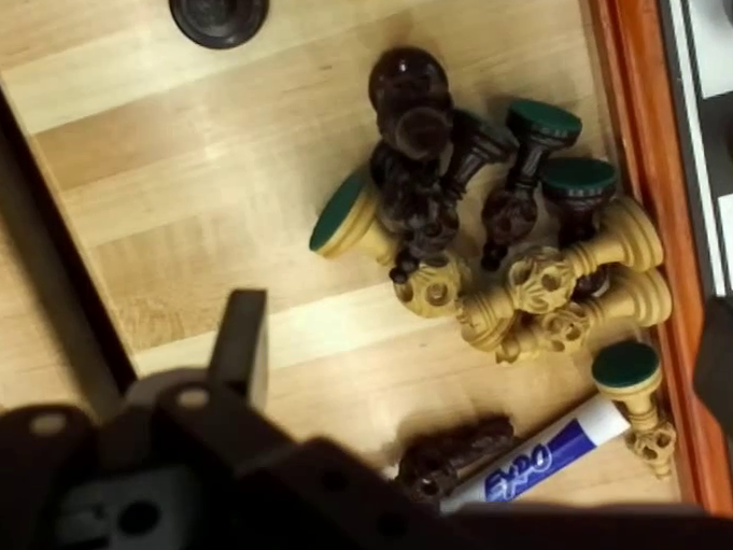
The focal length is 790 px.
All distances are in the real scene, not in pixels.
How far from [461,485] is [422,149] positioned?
0.174 metres

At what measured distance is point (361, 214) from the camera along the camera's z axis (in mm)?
285

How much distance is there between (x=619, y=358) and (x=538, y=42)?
5.23 inches

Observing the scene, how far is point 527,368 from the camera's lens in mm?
348

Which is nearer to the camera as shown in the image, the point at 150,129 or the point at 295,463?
the point at 295,463

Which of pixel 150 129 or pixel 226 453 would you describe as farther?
pixel 150 129

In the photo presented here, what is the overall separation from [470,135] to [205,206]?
112mm

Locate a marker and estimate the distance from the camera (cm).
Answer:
[530,466], 34.7 cm

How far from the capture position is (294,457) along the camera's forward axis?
9.4 cm

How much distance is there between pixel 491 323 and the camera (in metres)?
0.299

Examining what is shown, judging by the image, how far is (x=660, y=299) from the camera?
0.997 feet

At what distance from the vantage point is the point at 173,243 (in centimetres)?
32.7

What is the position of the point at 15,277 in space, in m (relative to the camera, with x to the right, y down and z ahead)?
(-0.149, 0.001, 0.331)

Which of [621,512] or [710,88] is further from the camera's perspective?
[710,88]

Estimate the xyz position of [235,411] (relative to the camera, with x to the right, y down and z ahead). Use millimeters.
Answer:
(-19, 19, 112)

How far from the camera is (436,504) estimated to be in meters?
0.353

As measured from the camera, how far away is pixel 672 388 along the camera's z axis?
0.335m

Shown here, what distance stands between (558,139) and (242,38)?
0.393 ft
